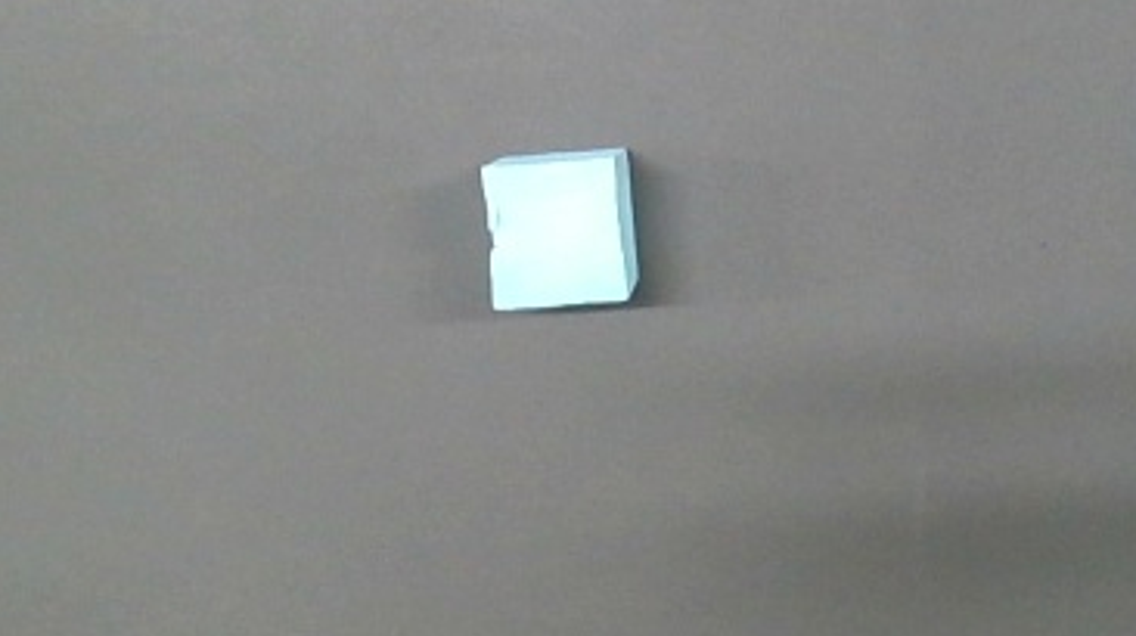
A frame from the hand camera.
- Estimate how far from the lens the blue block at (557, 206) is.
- Around 20.7 in
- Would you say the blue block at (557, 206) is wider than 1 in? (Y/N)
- Y
